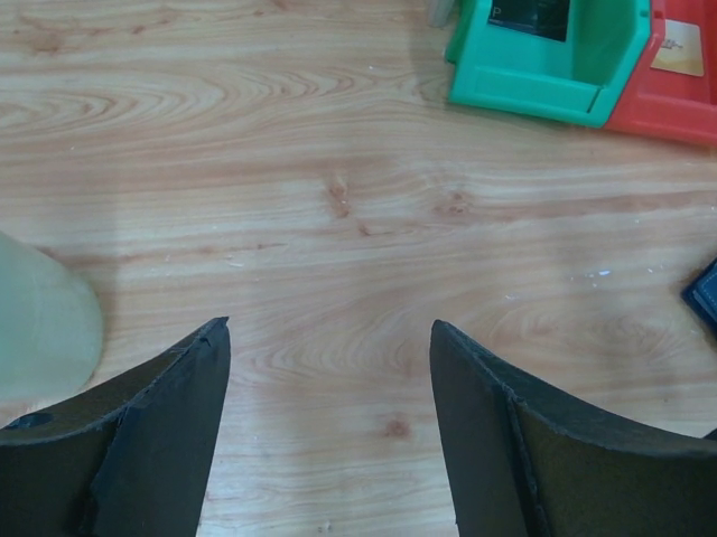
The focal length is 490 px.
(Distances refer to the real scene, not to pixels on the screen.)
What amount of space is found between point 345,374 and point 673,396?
9.45 inches

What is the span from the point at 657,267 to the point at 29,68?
1.654 ft

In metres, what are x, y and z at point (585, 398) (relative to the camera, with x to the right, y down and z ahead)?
(0.161, 0.093, 0.350)

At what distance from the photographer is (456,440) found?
0.12 meters

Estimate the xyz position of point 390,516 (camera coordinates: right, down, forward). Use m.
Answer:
(0.020, 0.161, 0.312)

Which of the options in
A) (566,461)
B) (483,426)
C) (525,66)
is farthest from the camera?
(525,66)

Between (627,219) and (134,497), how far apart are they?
40.6cm

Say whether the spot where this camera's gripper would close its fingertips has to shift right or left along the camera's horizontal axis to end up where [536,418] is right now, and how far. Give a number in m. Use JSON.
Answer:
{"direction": "right", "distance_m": 0.038}

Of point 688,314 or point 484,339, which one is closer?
point 484,339

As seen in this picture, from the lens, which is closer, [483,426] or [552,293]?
[483,426]

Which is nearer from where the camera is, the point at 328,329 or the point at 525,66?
the point at 328,329

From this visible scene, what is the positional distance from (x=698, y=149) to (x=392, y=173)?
0.858 feet

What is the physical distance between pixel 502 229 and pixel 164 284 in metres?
0.25

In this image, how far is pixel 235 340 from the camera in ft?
1.07

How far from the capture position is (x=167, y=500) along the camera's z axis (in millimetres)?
91

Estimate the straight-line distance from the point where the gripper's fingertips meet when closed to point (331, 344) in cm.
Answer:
18.9

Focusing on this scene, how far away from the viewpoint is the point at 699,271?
1.269 ft

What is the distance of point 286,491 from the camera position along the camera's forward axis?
1.008ft

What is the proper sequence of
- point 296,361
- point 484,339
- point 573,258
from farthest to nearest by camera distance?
point 573,258, point 484,339, point 296,361

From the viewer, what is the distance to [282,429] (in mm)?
316

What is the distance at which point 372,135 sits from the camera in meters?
0.38

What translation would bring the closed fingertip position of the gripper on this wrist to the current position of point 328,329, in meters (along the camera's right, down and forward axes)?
(-0.012, 0.024, 0.188)

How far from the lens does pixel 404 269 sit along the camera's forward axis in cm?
35.5

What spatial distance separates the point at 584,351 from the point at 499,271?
0.08 m

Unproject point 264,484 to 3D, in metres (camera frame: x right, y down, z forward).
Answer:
(-0.061, 0.140, 0.306)

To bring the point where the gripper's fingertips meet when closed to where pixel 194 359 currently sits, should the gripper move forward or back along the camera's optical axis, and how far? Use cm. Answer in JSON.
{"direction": "back", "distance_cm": 4.3}

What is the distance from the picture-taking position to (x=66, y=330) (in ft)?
0.85
